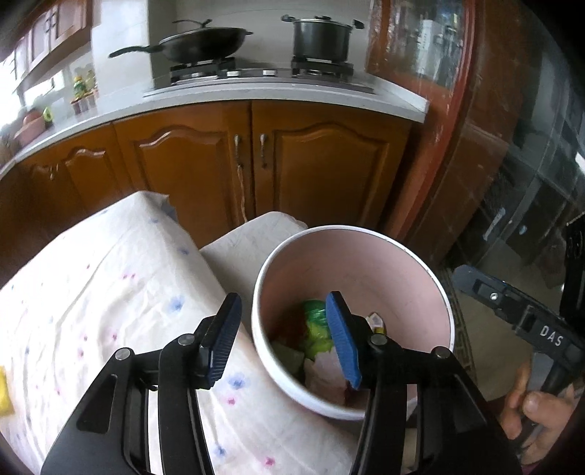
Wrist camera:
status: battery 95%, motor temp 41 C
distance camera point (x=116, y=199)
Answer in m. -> 0.696 m
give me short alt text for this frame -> Black gripper reaching toward a pink bin in a kitchen with wooden cabinets.
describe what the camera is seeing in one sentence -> A black gripper is held over a pale pink round bin with some wrappers inside, next to a floral-print cloth, with wooden kitchen cabinets and a stove behind.
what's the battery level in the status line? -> 95%
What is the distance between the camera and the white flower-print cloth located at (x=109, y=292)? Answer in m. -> 0.193 m
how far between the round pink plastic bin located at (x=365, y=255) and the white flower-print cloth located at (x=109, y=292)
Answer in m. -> 0.305 m
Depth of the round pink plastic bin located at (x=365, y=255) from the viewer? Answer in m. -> 0.263 m
